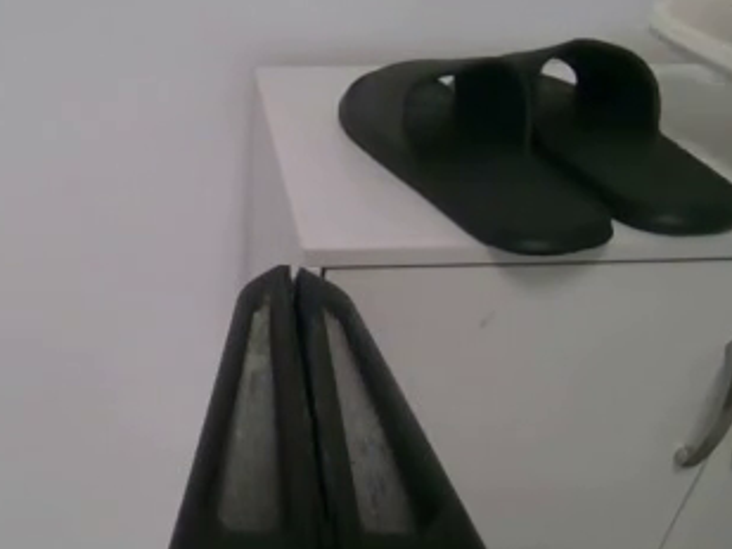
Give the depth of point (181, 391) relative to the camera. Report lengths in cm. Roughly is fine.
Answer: The camera is 61 cm from point (181, 391).
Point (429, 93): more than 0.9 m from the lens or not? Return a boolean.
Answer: False
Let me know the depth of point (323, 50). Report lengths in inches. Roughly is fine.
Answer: That's 20 in.
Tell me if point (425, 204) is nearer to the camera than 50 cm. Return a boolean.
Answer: True
